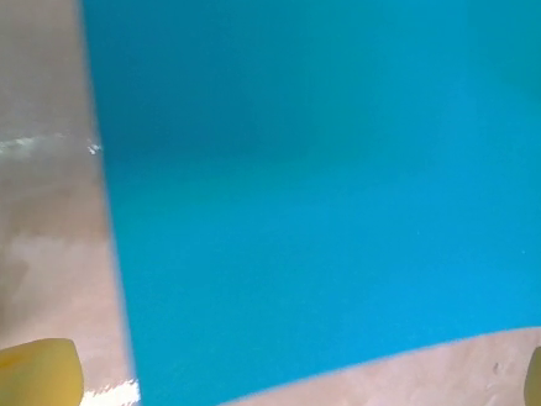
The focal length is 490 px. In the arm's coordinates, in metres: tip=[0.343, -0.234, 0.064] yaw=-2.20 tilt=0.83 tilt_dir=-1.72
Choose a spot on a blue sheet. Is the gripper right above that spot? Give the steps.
Blue sheet: at (353, 178)
Going straight down, the gripper lands at: (181, 305)
Offset right in the image ≈ 0.063 m
Offset up in the image ≈ 0.030 m
Image right, in the arm's axes = (cos(yaw), sin(yaw)) = (cos(-2.20), sin(-2.20)) = (-0.589, -0.808)
Image up, in the arm's axes = (-sin(yaw), cos(yaw)) = (0.808, -0.589)
Move = offset right * image right + offset up * image up = 0.063 * (-0.589, -0.808) + 0.030 * (0.808, -0.589) = (-0.013, -0.069) m
New position = tip + move = (0.343, -0.234) + (-0.013, -0.069) = (0.330, -0.303) m
Distance to move = sqrt((-0.013)^2 + (-0.069)^2) = 0.070 m
Lined up (within 0.02 m)? 0.070 >= 0.02, so no
